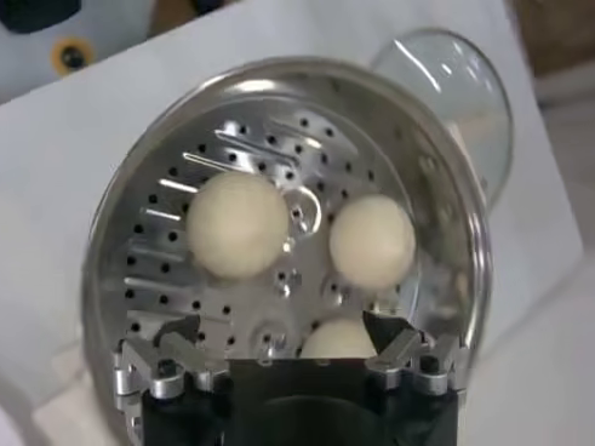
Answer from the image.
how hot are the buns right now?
Can't tell the buns' temperature from a photo.
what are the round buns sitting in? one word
Steamer
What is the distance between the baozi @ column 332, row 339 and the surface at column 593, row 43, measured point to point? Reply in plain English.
Approximately 184 centimeters.
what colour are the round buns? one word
White
